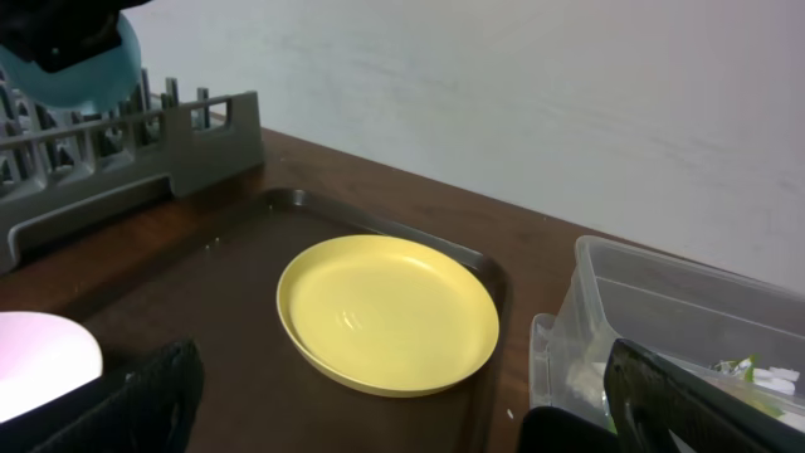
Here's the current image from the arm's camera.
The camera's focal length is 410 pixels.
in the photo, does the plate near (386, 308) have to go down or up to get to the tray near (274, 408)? down
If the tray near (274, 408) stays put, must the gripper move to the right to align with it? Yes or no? no
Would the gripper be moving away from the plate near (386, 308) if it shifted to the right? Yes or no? yes
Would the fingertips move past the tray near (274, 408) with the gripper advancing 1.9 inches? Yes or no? no
